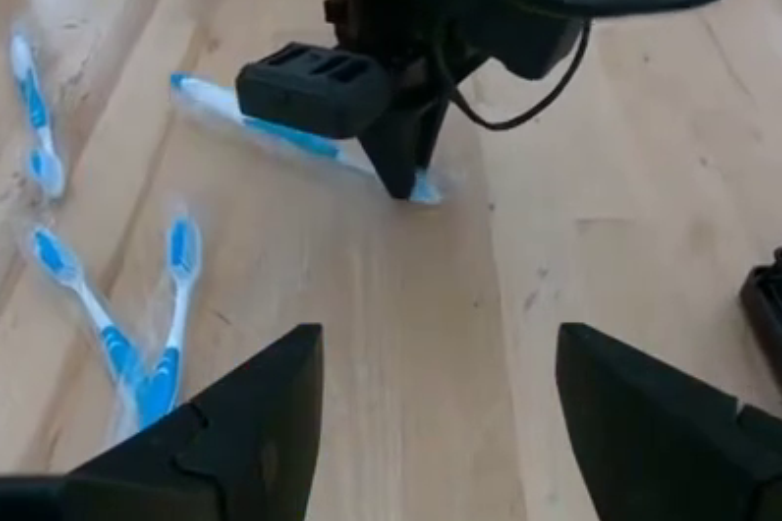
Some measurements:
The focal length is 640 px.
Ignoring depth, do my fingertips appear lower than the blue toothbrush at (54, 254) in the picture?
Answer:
Yes.
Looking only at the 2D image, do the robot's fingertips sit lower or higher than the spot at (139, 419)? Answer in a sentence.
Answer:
In the 2D image, the robot's fingertips appear higher than the spot at (139, 419).
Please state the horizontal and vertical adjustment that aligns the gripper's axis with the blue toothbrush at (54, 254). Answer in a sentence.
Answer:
Move 16.1 cm to the left and 5.3 cm down.
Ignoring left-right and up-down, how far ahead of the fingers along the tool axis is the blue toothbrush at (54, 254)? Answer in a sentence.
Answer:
I'd say 17.5 cm.
